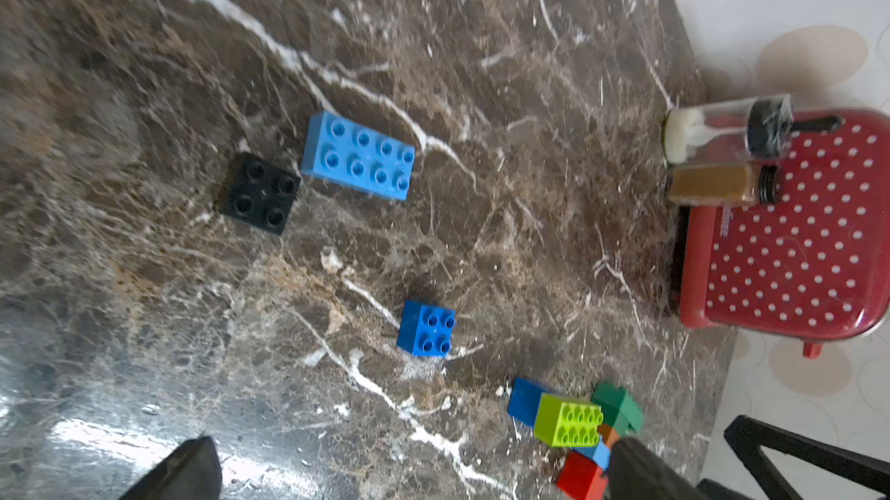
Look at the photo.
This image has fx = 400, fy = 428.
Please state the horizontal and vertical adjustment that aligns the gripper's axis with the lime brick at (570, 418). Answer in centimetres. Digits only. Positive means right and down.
12.7, 17.4
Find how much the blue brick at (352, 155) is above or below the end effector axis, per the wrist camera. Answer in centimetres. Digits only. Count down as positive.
-2.2
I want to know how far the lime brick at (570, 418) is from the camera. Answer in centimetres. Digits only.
31.3
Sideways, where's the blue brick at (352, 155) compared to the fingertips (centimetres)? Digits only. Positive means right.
-3.2
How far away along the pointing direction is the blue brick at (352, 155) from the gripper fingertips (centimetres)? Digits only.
16.0
